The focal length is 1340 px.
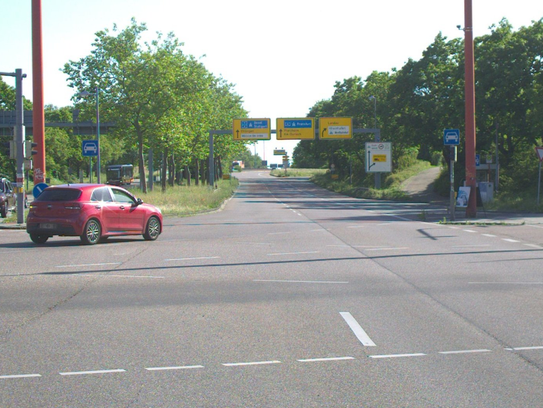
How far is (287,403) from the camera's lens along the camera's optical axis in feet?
31.1

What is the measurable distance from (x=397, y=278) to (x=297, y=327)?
685 centimetres

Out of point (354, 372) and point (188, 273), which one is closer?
point (354, 372)

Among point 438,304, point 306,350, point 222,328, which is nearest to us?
point 306,350

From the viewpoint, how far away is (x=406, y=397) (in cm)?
980

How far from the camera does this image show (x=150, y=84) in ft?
262

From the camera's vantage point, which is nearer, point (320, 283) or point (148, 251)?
point (320, 283)

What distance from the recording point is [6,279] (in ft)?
66.1

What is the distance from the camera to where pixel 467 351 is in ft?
40.4

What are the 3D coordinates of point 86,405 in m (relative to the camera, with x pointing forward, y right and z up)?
(9.41, -1.31, -1.41)

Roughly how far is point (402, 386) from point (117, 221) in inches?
877

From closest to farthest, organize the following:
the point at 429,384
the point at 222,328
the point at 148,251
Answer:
the point at 429,384
the point at 222,328
the point at 148,251

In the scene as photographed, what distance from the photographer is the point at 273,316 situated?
1524cm

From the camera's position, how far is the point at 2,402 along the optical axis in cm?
947

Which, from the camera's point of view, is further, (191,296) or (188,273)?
(188,273)

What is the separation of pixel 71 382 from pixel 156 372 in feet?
2.74

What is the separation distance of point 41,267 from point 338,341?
11027mm

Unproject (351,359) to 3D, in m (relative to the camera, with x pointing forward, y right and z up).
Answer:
(11.74, 0.70, -1.35)

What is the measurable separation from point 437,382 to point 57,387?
295 centimetres

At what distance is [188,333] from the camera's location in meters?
13.5

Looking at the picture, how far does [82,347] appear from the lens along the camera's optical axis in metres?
12.4

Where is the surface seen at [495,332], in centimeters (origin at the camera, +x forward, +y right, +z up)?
(1384, 231, -131)

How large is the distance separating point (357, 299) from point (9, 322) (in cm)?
509
